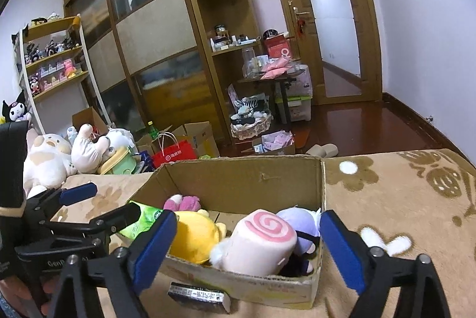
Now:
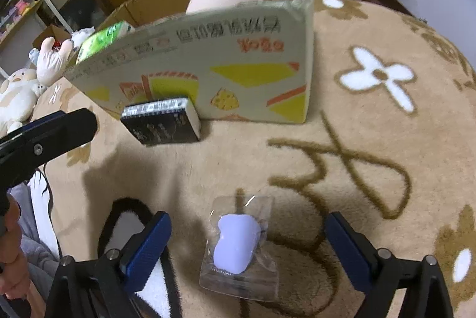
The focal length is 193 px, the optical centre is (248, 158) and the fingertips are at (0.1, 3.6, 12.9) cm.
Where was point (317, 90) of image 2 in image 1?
[325, 279]
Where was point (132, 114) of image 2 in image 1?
[178, 293]
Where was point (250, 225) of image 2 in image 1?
out of view
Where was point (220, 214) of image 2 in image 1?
out of view
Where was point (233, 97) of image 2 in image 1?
[259, 298]
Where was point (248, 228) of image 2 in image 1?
out of view
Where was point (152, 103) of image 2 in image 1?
[195, 289]
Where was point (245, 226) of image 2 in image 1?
out of view
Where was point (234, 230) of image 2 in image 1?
out of view
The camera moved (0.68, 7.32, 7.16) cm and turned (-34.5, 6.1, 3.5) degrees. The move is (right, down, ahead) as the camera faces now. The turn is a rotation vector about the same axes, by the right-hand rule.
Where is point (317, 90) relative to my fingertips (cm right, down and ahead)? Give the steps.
Same point in image 1: (325, 279)
Lens distortion: too large to triangulate
Depth ≈ 16.8 cm
Right of the camera ≈ 6.6 cm
Down from the camera ≈ -6.5 cm
From the fingertips = (right, down, depth) - fingertips = (6.6, -6.5, 16.8) - (0.1, 3.6, 12.9) = (6.5, -10.1, 3.9) cm
Between the fingers? no
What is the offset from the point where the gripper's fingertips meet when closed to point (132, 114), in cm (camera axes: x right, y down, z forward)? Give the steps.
Same point in image 1: (178, 293)
Lens distortion: too large to triangulate
Depth ≈ 13.8 cm
Right of the camera ≈ -9.8 cm
Down from the camera ≈ -3.7 cm
From the fingertips = (right, down, depth) - fingertips = (-9.8, -3.7, 13.8) - (0.1, 3.6, 12.9) = (-9.9, -7.3, 0.9) cm
Between the fingers? no
